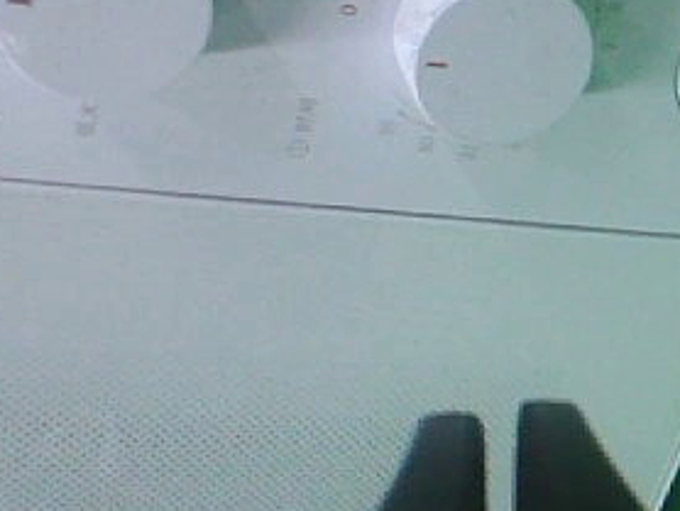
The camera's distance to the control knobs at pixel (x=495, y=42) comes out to 22.4 centimetres.
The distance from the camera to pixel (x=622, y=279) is 28.3 centimetres.
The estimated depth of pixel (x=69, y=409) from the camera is 27.9 centimetres.
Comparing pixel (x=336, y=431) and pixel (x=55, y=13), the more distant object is pixel (x=336, y=431).
